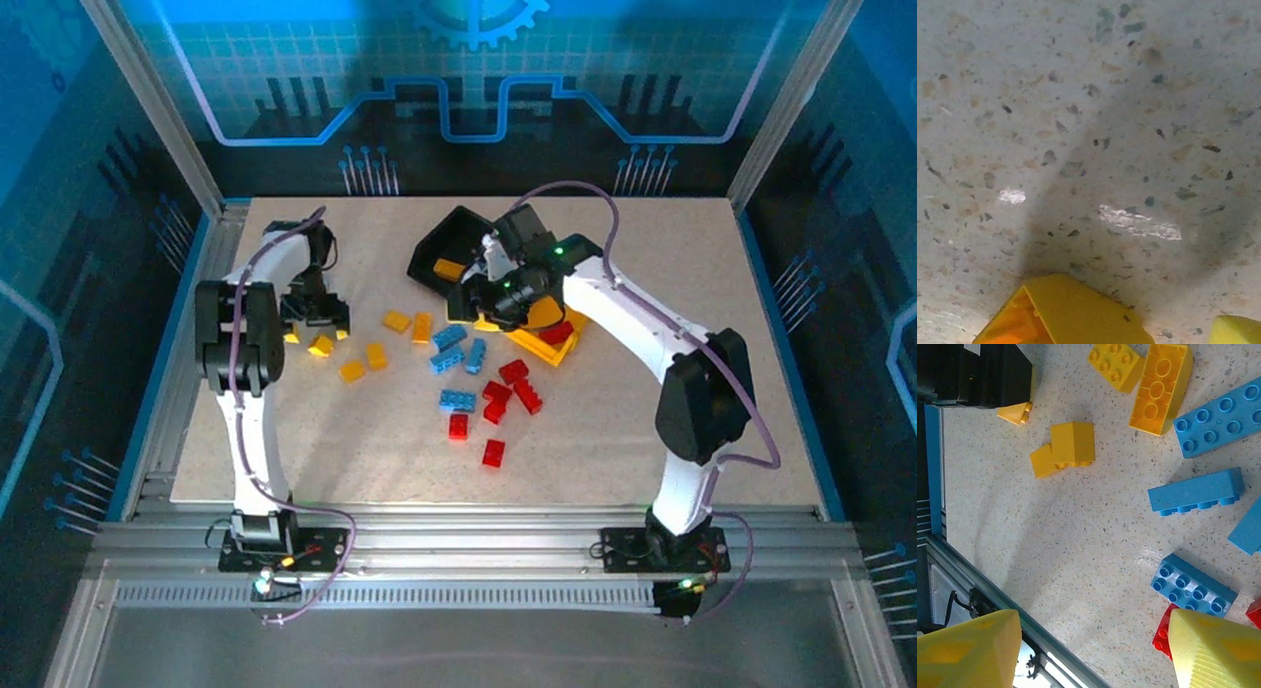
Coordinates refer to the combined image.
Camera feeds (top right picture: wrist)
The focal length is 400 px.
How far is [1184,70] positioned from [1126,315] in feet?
0.208

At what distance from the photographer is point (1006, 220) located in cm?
9.3

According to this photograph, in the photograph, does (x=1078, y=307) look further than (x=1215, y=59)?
Yes

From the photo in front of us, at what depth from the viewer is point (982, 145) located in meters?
0.083

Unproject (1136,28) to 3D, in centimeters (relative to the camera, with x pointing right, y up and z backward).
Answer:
(0.8, 2.5, -7.0)

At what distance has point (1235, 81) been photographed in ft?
0.245

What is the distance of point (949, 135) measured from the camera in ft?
0.269

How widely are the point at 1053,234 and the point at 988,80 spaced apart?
39mm

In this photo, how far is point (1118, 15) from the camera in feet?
0.228

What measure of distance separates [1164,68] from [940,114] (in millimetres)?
45

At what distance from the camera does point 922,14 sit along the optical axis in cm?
7.0

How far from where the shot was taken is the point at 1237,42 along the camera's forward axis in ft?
0.234

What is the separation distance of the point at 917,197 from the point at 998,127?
0.029 metres

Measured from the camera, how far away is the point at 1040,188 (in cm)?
8.8

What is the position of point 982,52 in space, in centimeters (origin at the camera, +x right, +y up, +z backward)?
(-2.0, 2.2, -7.3)

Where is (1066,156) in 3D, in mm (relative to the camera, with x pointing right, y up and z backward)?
(-5, 3, -84)

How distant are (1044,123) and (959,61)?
2.0 centimetres

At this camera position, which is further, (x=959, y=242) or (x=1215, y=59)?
(x=959, y=242)

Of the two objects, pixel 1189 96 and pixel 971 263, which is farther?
pixel 971 263

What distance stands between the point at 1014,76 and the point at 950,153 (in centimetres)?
2.3

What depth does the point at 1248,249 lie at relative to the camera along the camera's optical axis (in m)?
0.094
